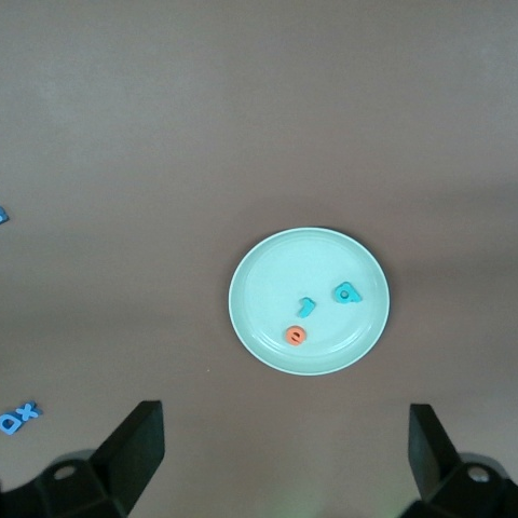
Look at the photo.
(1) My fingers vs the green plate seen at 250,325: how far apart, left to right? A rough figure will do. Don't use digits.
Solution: Left by seven centimetres
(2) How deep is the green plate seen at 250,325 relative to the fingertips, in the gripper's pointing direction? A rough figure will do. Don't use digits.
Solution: Thirty-seven centimetres
